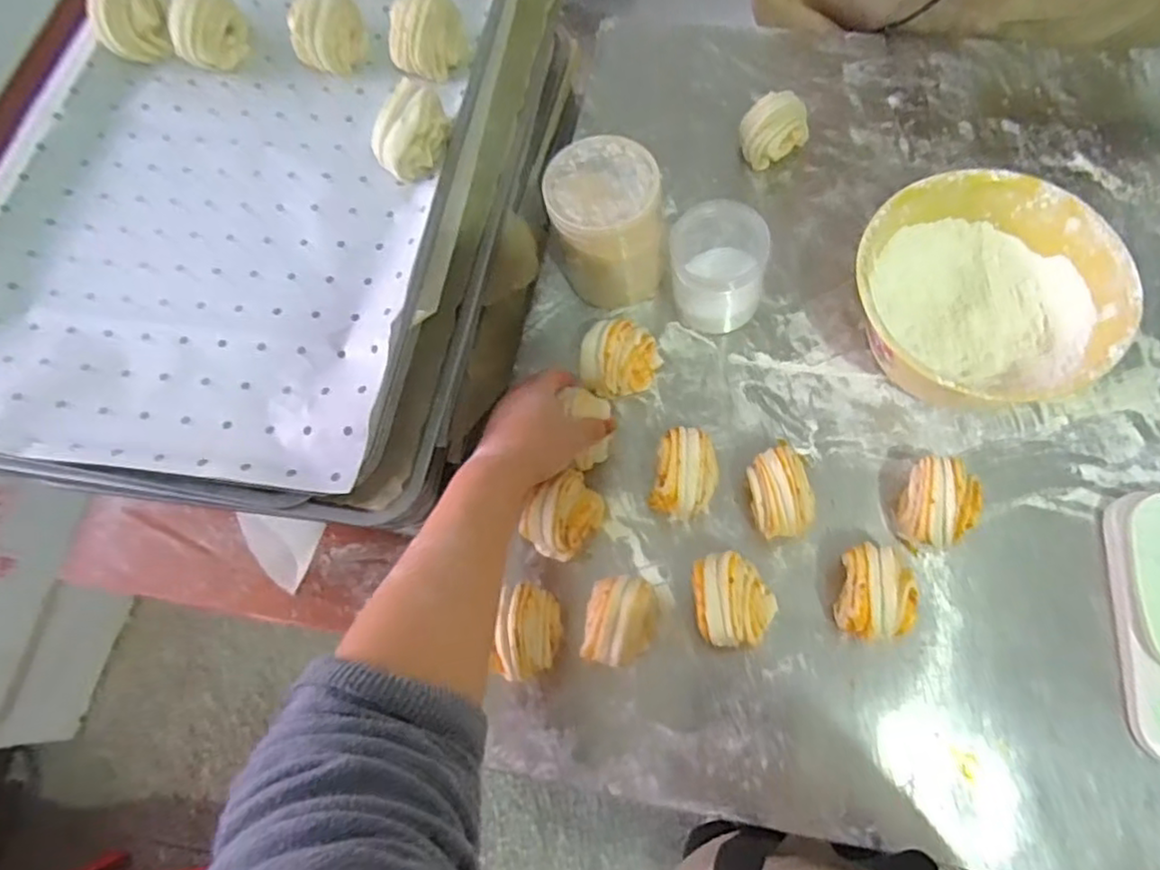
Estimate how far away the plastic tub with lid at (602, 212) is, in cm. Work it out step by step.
Opposite edges: (602, 134), (602, 309)
True size ≈ 15.8 cm
Size in pixels = 309 − 134 = 175 px
Focal length ≈ 670 px
Depth = focal length × true size ÷ size in pixels = 670 × 15.8 ÷ 175 = 60.5 cm
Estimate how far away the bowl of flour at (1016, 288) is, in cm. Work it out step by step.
Opposite edges: (855, 286), (1142, 286)
True size ≈ 24.1 cm
Size in pixels = 1142 − 855 = 287 px
Depth = focal length × true size ÷ size in pixels = 670 × 24.1 ÷ 287 = 56.3 cm
